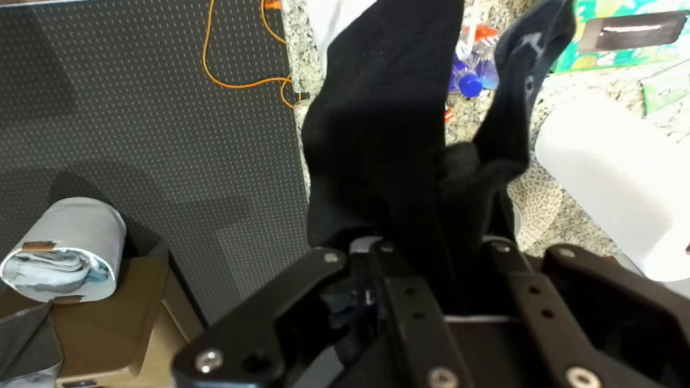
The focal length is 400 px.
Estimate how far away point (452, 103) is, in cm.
65.1
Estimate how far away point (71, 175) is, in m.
1.741
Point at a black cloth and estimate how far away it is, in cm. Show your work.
Location: (411, 190)
Opposite edges: (314, 100), (528, 161)
Apparent size = √((528 - 314)² + (161 - 100)²) = 223 px
Actual size ≈ 8.0 cm
Distance from the camera = focal length × actual size / apparent size = 400 × 8.0 / 223 = 14.3 cm
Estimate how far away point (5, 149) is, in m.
1.623
